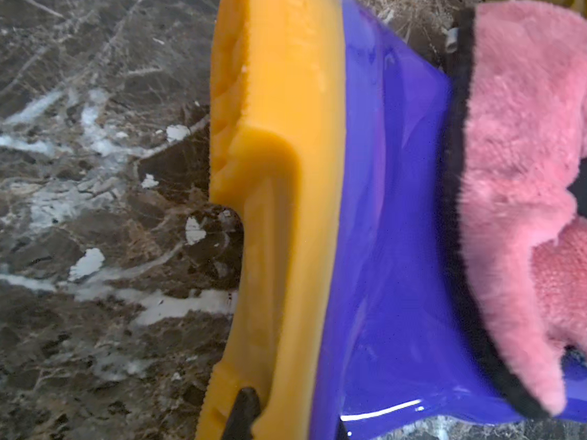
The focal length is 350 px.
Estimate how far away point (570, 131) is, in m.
0.136
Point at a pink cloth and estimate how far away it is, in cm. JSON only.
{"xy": [565, 102], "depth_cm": 13.6}
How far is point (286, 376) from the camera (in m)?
0.066
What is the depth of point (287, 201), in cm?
8.2
